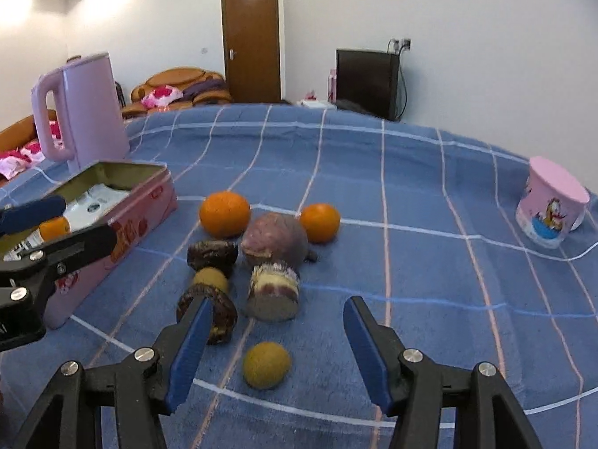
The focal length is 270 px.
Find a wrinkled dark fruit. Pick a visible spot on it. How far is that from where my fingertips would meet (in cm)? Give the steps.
Where the fingertips would meet: at (278, 305), depth ≈ 12.9 cm
Wrinkled dark fruit: at (218, 254), depth ≈ 18.4 cm
Forward = object depth - fingertip depth = 18.4 - 12.9 = 5.5 cm
Right of the fingertips ≈ -4.1 cm
Down from the fingertips ≈ -2.0 cm
Distance = √(forward² + right² + down²) = √(5.5² + (-4.1)² + (-2.0)²) = 7.1 cm
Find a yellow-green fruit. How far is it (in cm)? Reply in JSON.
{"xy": [267, 362], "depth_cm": 12.8}
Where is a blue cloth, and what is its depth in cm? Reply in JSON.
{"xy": [431, 243], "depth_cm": 22.4}
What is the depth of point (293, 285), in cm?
16.4
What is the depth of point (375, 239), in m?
0.234
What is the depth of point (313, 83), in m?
2.811
